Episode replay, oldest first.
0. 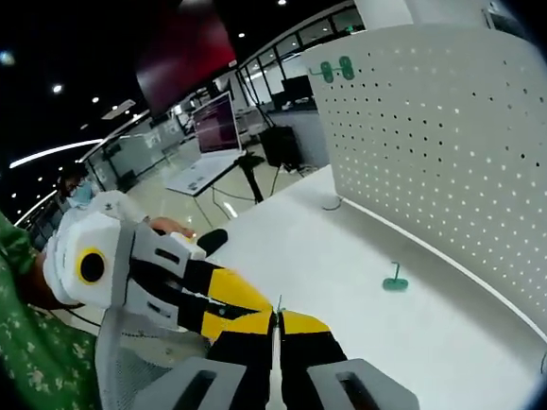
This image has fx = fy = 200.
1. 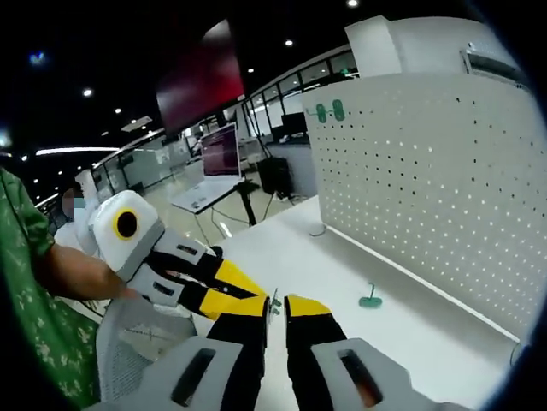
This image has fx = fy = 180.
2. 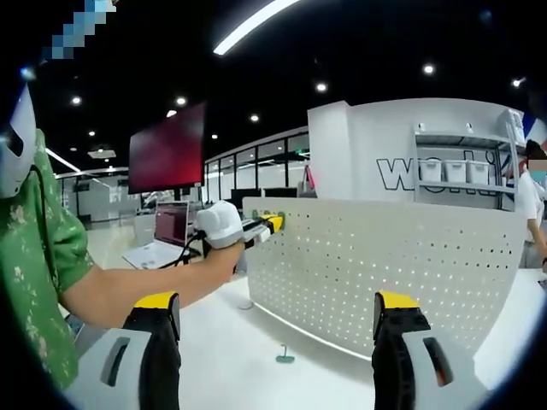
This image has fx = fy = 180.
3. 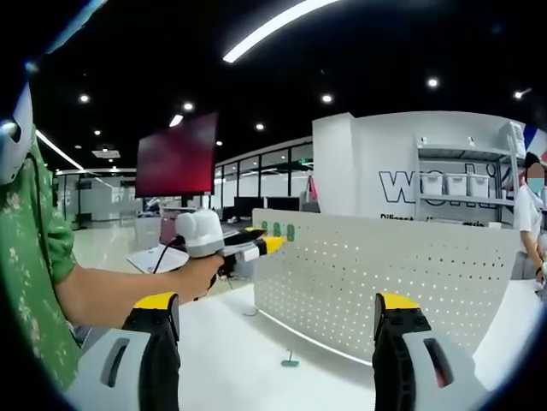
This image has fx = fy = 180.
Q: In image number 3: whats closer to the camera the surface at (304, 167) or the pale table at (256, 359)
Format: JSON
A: {"answer": "pale table at (256, 359)"}
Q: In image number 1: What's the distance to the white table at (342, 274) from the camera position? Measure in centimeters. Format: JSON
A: {"answer_cm": 35.4}
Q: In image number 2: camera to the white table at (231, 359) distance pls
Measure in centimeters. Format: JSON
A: {"answer_cm": 31.9}
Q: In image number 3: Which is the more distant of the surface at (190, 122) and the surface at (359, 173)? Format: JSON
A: {"answer": "surface at (359, 173)"}
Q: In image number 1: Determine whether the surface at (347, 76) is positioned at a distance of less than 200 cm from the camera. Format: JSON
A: {"answer": false}
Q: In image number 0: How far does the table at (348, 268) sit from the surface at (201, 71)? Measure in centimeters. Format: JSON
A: {"answer_cm": 67.8}
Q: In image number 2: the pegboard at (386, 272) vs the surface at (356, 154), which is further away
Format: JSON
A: {"answer": "surface at (356, 154)"}
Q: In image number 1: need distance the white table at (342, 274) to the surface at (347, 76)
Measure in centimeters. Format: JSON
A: {"answer_cm": 387.9}
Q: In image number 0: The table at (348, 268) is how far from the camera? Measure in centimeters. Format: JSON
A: {"answer_cm": 32.7}
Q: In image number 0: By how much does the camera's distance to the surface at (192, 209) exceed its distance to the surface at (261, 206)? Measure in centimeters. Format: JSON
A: {"answer_cm": 223.4}
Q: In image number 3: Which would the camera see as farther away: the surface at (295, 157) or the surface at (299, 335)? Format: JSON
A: {"answer": "surface at (295, 157)"}
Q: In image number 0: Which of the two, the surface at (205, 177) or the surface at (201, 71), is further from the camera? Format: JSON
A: {"answer": "surface at (205, 177)"}
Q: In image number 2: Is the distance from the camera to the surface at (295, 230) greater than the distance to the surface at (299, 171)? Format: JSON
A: {"answer": false}
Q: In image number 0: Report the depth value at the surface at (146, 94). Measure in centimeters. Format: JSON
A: {"answer_cm": 70.1}
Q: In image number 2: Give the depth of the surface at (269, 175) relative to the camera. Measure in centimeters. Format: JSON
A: {"answer_cm": 458.2}
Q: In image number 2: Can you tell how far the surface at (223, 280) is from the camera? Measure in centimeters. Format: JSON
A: {"answer_cm": 30.2}
